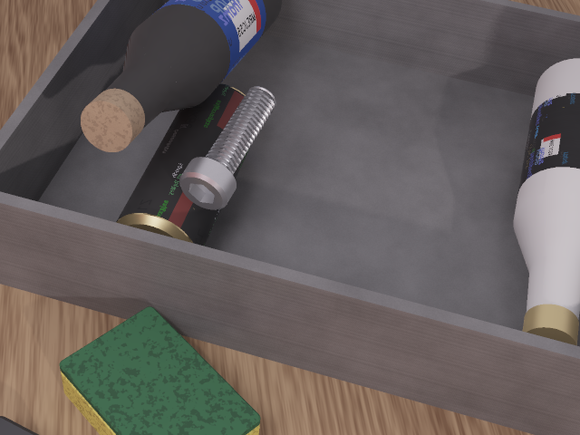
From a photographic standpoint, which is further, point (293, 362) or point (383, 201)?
point (383, 201)

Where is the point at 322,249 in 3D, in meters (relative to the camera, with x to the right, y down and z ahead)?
(0.020, 0.020, 0.614)

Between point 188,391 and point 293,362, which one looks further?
point 293,362

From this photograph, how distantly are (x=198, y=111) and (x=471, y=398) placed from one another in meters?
0.245

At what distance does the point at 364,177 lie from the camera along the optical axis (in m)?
0.662

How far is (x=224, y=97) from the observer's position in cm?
62.7

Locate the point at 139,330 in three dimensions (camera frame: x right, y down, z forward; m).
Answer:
(-0.083, 0.062, 0.529)

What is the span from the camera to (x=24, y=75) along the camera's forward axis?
0.712 meters

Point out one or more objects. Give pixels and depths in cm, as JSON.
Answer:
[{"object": "bolt", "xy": [227, 152], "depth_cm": 56.3}, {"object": "bottle", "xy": [175, 64], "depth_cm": 55.6}]

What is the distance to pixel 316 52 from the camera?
75.2cm

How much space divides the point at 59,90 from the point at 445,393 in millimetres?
303

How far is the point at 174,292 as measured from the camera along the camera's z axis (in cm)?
53.7

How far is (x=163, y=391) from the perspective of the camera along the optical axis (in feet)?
1.653

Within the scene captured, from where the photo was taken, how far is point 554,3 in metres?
0.828

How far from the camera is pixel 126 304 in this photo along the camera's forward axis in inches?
21.97

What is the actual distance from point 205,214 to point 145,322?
0.257 ft

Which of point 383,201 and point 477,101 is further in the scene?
point 477,101

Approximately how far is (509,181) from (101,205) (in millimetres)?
278
